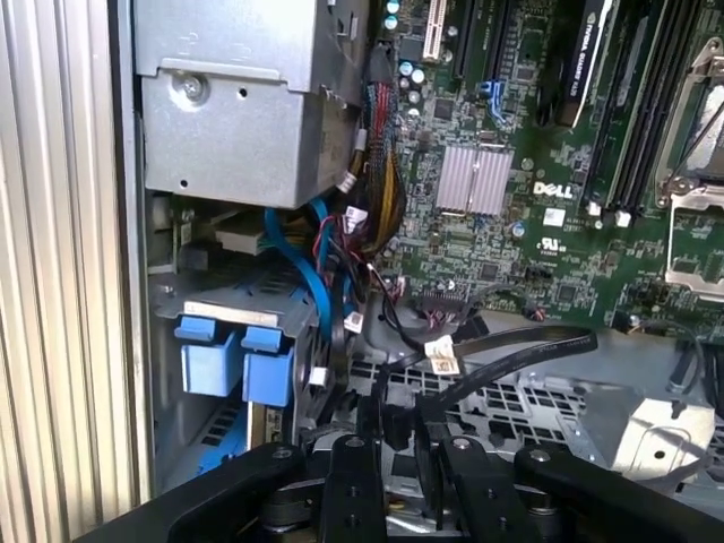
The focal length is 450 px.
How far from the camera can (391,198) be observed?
238 mm

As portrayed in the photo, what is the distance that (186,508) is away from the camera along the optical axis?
8.6cm

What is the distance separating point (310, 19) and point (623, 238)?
25.6cm

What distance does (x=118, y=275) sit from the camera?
18.4 cm

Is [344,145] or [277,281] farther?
[344,145]

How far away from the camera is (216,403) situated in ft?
1.013

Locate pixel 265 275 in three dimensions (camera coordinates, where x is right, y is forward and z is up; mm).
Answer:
(-55, 251, 0)

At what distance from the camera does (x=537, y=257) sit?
31.5 centimetres

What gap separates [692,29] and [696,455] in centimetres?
24.7

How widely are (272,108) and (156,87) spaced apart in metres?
0.045

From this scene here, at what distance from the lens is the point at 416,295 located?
33.3 cm

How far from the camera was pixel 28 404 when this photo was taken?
20.6cm

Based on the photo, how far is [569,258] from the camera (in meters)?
0.313

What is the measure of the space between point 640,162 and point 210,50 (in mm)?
263

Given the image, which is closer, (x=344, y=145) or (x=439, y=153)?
(x=344, y=145)

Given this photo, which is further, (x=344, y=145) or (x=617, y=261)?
(x=617, y=261)

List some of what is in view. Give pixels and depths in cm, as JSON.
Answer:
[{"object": "perforated metal panel", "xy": [532, 419], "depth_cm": 31.2}]

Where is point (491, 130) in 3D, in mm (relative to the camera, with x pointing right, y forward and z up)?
(84, 290, 95)
